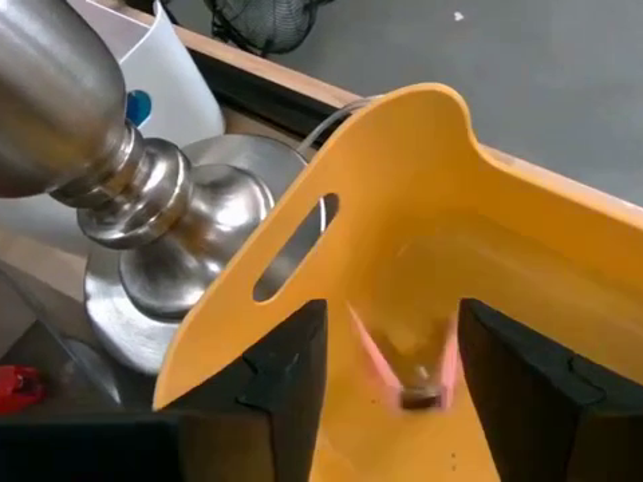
is the camera less than 0.38 m away from the point at (452, 402)
yes
Determine the additional camera distance of the point at (426, 253) over the orange bin at (564, 308). Report lengths in m.
From the camera, the point at (426, 253) is more distant than the orange bin at (564, 308) by 0.026 m.
Quick check: how far is the orange bin at (564, 308) from the pink staple remover at (421, 398)? Report lengths in m.
The 3D distance between the orange bin at (564, 308) and the pink staple remover at (421, 398) comes to 0.068 m.
